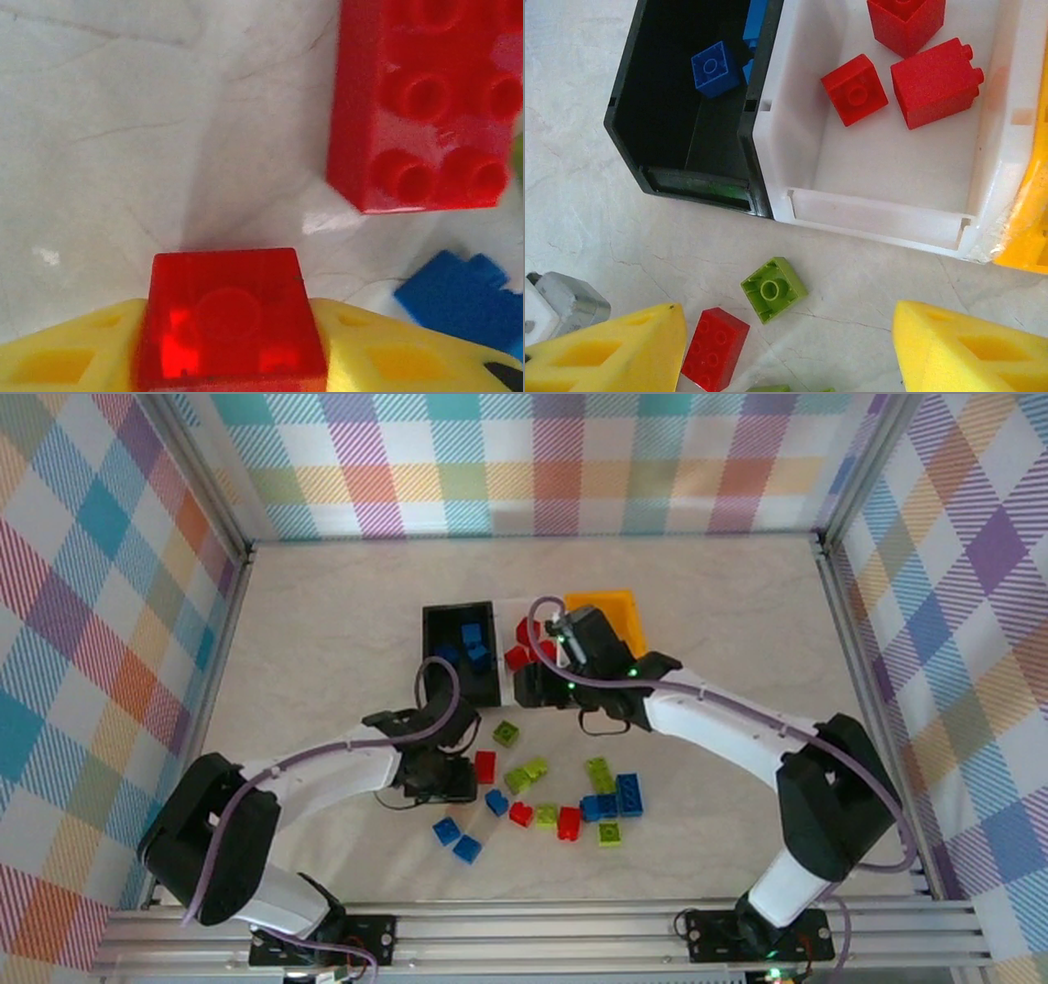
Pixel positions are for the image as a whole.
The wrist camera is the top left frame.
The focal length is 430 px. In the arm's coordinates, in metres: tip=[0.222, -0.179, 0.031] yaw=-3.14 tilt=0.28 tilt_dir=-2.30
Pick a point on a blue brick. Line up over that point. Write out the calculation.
Blue brick: at (479, 305)
Spot straight below the gripper: (228, 321)
Error right in the image ≈ 0.057 m
Error up in the image ≈ 0.000 m
Image right, in the arm's axes = (cos(yaw), sin(yaw)) = (cos(-3.14), sin(-3.14)) = (-1.000, -0.002)
Image up, in the arm's axes = (-sin(yaw), cos(yaw)) = (0.002, -1.000)
Move = error right × image right + error up × image up = 0.057 × (-1.000, -0.002) + 0.000 × (0.002, -1.000) = (-0.057, 0.000) m
Target = tip + move = (0.222, -0.179) + (-0.057, 0.000) = (0.165, -0.179) m
Distance to move = √((-0.057)² + 0.000²) = 0.057 m
Already lined up (within 0.02 m)? 0.057 ≥ 0.02, so no
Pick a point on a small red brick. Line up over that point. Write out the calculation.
Small red brick: at (229, 316)
Spot straight below the gripper: (228, 321)
Error right in the image ≈ -0.003 m
Error up in the image ≈ 0.011 m
Image right, in the arm's axes = (cos(yaw), sin(yaw)) = (cos(-3.14), sin(-3.14)) = (-1.000, -0.002)
Image up, in the arm's axes = (-sin(yaw), cos(yaw)) = (0.002, -1.000)
Move = error right × image right + error up × image up = -0.003 × (-1.000, -0.002) + 0.011 × (0.002, -1.000) = (0.003, -0.011) m
Target = tip + move = (0.222, -0.179) + (0.003, -0.011) = (0.225, -0.190) m
Distance to move = √(0.003² + (-0.011)²) = 0.011 m
Already lined up (within 0.02 m)? 0.011 < 0.02, so yes
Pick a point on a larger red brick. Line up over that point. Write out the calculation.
Larger red brick: at (435, 85)
Spot straight below the gripper: (228, 321)
Error right in the image ≈ 0.036 m
Error up in the image ≈ 0.050 m
Image right, in the arm's axes = (cos(yaw), sin(yaw)) = (cos(-3.14), sin(-3.14)) = (-1.000, -0.002)
Image up, in the arm's axes = (-sin(yaw), cos(yaw)) = (0.002, -1.000)
Move = error right × image right + error up × image up = 0.036 × (-1.000, -0.002) + 0.050 × (0.002, -1.000) = (-0.036, -0.050) m
Target = tip + move = (0.222, -0.179) + (-0.036, -0.050) = (0.186, -0.229) m
Distance to move = √((-0.036)² + (-0.050)²) = 0.062 m
Already lined up (within 0.02 m)? 0.062 ≥ 0.02, so no
